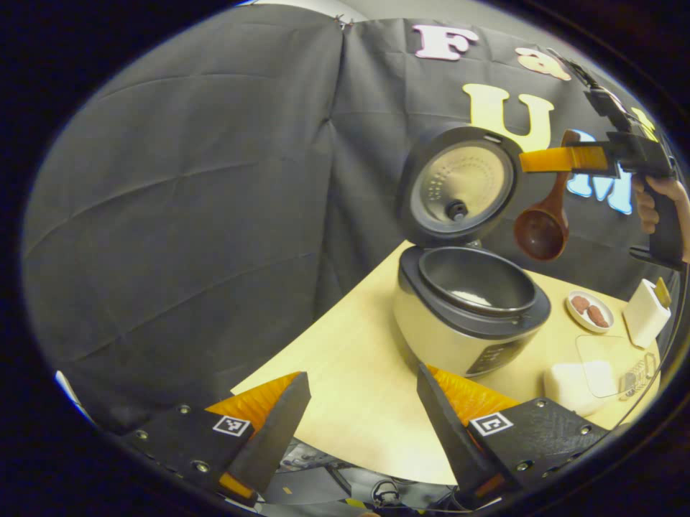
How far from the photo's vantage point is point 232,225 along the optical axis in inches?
26.79

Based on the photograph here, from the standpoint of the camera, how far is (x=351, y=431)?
232 millimetres

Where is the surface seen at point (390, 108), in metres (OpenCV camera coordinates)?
(0.171, -0.704, 0.741)

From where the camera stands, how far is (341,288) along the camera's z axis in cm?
120.9

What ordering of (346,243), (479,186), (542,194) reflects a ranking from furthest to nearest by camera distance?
(346,243), (542,194), (479,186)

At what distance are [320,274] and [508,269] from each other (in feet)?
2.733

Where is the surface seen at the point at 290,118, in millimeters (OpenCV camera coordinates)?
(-215, -588, 687)

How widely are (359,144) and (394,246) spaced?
52.6cm

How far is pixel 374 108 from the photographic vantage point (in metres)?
0.764

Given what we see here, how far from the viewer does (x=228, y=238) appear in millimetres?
684

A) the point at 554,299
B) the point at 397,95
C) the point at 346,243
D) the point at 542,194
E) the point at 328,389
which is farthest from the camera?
the point at 346,243

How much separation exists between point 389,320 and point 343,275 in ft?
2.316

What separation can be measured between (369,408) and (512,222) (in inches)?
32.76

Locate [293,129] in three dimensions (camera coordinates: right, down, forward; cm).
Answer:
(-20.1, -54.5, 71.7)

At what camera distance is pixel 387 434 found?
223 mm

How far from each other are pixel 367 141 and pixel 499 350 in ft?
3.041

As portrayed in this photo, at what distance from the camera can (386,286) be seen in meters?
0.598

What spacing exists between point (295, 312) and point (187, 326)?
49.1cm

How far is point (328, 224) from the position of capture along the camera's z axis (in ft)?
3.467

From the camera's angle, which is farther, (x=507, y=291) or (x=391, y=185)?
(x=391, y=185)

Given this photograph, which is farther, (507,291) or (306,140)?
(306,140)

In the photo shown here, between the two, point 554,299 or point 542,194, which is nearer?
point 554,299

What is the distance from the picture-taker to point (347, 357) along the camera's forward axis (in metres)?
0.372
